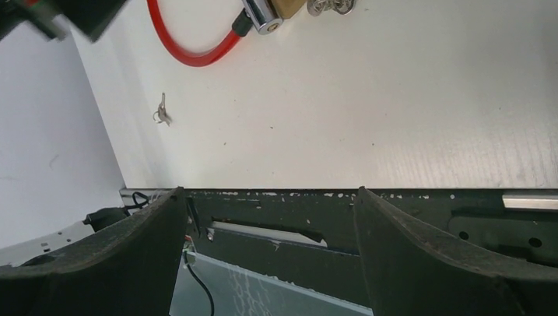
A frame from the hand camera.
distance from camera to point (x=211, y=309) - 63.9 centimeters
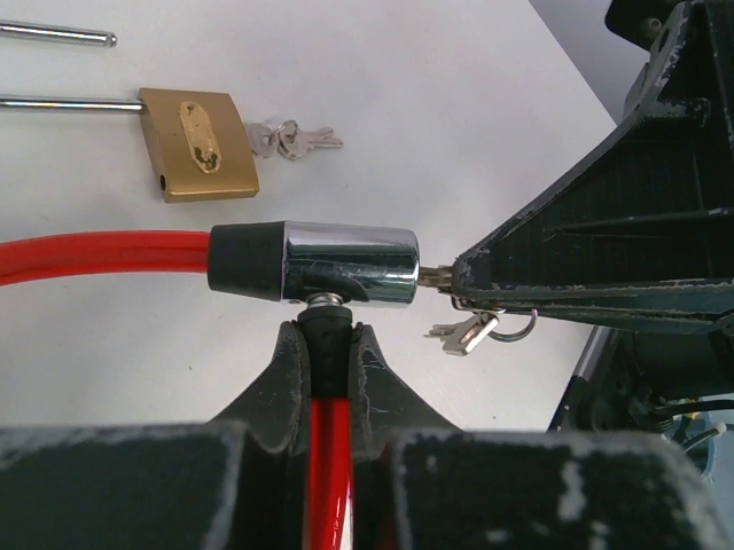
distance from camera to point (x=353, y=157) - 30.4 centimeters
